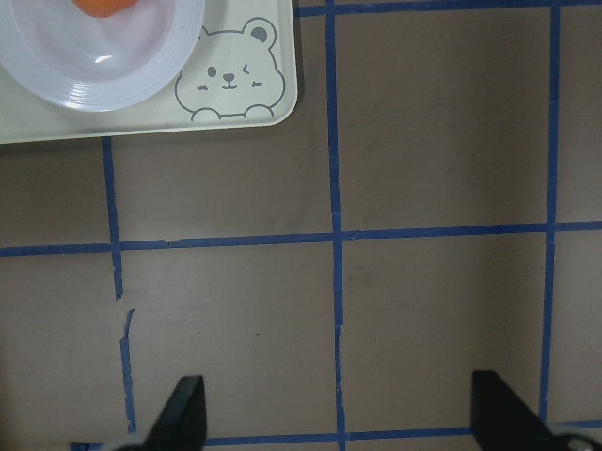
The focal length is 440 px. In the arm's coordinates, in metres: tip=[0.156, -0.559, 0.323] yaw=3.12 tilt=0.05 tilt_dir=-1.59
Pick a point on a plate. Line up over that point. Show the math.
Plate: pixel (112, 55)
Spot straight below the gripper: (315, 260)
Offset right in the image ≈ -0.207 m
Offset up in the image ≈ 0.223 m
Image right, in the arm's axes = (cos(yaw), sin(yaw)) = (cos(3.12), sin(3.12)) = (-1.000, 0.022)
Image up, in the arm's axes = (-sin(yaw), cos(yaw)) = (-0.022, -1.000)
Move = offset right · image right + offset up · image up = -0.207 · (-1.000, 0.022) + 0.223 · (-0.022, -1.000) = (0.202, -0.228) m
Target = tip + move = (0.156, -0.559) + (0.202, -0.228) = (0.358, -0.787) m
Length of the move = √(0.202² + (-0.228)²) = 0.305 m
Lined up before moving (within 0.02 m)? 0.305 ≥ 0.02, so no
